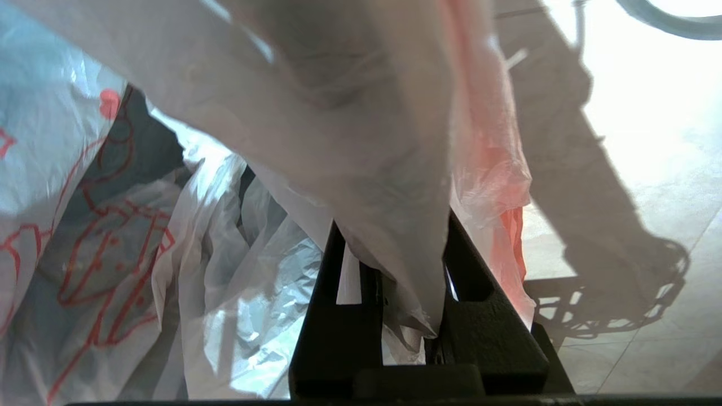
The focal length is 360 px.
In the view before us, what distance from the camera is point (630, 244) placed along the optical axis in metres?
0.50

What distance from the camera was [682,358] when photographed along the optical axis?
23.92 inches

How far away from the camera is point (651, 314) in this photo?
0.57m

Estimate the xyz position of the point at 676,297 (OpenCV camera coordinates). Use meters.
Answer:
(0.476, 0.142, 0.541)

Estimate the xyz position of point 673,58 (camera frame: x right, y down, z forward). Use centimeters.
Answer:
(30.7, -14.2, 35.4)

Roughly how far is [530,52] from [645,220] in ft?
0.98

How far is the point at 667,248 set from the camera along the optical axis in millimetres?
501

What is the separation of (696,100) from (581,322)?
1.259ft

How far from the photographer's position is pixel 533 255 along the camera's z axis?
519mm

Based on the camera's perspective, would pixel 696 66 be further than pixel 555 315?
No

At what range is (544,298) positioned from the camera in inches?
22.71

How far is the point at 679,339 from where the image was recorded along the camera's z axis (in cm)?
58.2

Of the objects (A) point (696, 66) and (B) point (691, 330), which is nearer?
(A) point (696, 66)

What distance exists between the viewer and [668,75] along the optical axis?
0.36 metres

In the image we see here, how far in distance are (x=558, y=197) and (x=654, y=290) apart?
25.6 cm

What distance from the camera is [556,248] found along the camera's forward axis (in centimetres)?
51.1

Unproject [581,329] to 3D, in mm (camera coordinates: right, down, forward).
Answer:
(376, 214, 615)

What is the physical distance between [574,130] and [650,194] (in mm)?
151

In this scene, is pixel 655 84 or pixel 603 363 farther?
pixel 603 363

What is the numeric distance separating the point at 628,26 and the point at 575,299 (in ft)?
1.34

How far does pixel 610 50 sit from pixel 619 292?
38.7 cm
